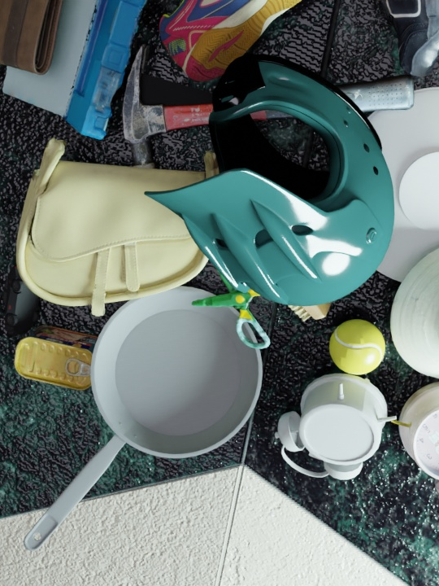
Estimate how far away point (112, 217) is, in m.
0.798
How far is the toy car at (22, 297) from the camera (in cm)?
91.5
